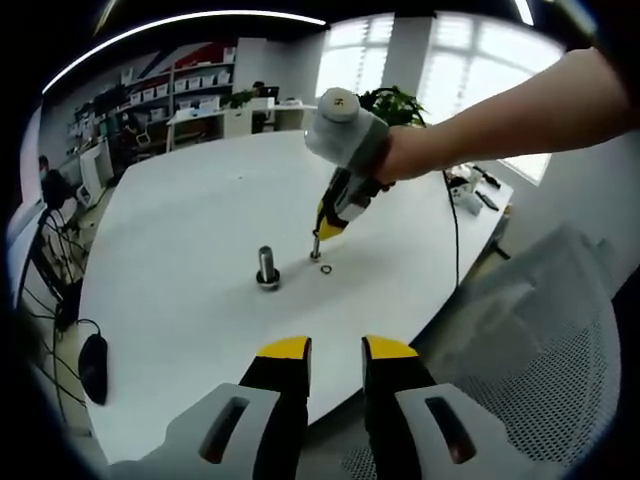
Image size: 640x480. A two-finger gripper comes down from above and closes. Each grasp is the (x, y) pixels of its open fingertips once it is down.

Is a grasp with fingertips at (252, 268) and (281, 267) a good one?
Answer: Yes

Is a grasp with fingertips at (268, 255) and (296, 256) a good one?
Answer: No

